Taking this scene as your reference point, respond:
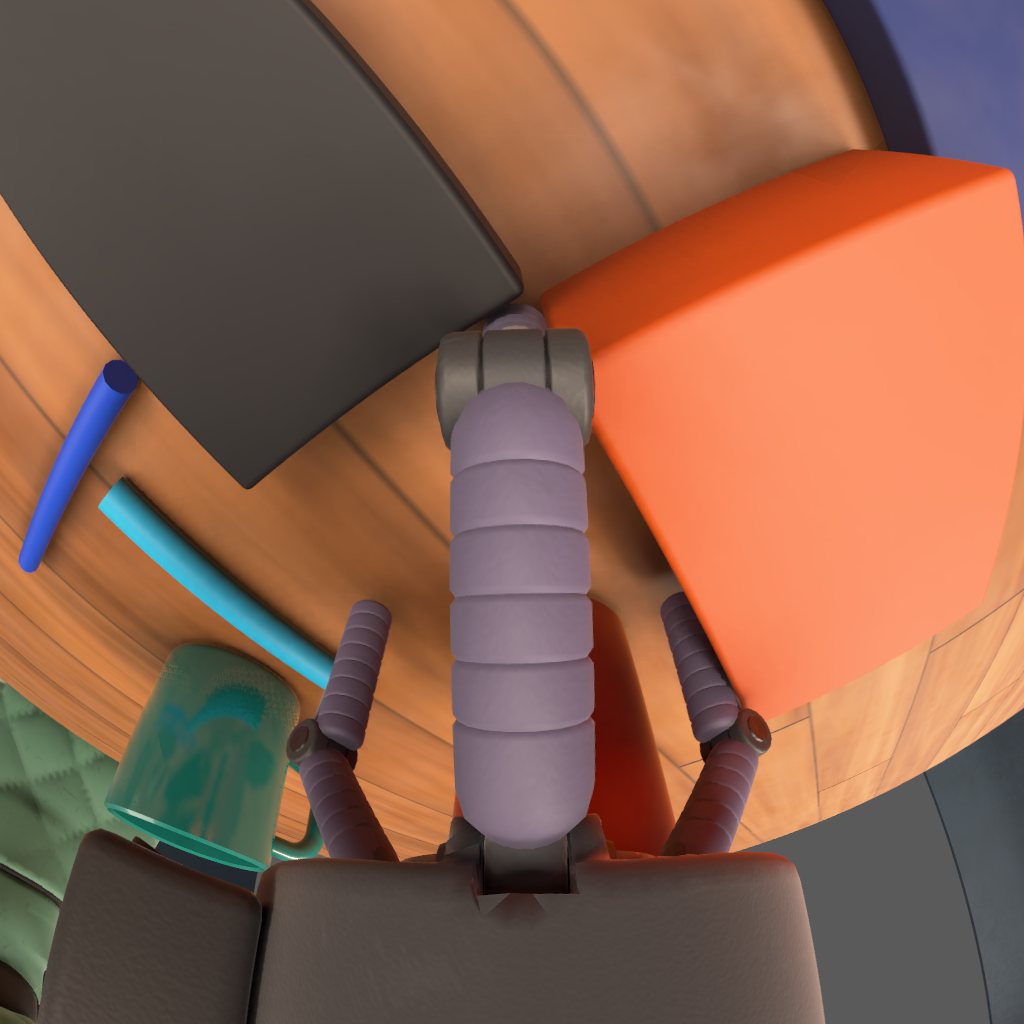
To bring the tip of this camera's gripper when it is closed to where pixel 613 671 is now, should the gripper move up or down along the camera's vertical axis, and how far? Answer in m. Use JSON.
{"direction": "down", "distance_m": 0.039}

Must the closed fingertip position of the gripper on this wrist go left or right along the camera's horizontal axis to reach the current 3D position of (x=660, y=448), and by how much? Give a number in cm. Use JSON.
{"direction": "right", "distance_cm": 1.8}

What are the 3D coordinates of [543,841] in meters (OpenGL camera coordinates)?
(0.003, -0.030, -0.037)

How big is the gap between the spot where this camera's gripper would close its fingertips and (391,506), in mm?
39

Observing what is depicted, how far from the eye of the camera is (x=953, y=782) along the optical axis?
2.648 m

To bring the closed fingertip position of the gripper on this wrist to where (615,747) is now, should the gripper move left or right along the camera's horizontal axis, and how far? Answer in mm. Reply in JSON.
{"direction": "right", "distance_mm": 23}

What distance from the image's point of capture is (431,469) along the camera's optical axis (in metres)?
0.128

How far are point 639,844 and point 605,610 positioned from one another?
0.081m

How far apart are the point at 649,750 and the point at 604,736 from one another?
0.017 metres

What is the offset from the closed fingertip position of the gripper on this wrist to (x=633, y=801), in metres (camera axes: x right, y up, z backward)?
(0.026, -0.061, 0.035)

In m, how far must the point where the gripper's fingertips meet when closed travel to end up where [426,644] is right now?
0.070

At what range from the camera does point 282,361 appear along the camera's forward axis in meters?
0.085

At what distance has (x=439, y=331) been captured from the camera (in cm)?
8.3

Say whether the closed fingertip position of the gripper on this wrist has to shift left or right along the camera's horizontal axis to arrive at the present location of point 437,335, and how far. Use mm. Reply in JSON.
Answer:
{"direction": "left", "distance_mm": 17}

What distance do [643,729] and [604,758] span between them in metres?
0.021

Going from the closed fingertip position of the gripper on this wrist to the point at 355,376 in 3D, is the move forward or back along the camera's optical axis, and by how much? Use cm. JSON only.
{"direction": "back", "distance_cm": 4.5}

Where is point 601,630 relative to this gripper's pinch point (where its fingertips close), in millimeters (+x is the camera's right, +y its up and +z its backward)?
(25, -29, -14)

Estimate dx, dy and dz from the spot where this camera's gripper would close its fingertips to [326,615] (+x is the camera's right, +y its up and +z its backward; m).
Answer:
(-0.071, -0.030, -0.033)

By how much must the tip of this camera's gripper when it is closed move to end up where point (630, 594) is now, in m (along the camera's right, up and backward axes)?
(0.037, -0.021, -0.027)

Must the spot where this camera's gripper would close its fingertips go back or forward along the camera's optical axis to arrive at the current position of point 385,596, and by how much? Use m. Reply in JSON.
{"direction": "forward", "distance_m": 0.026}
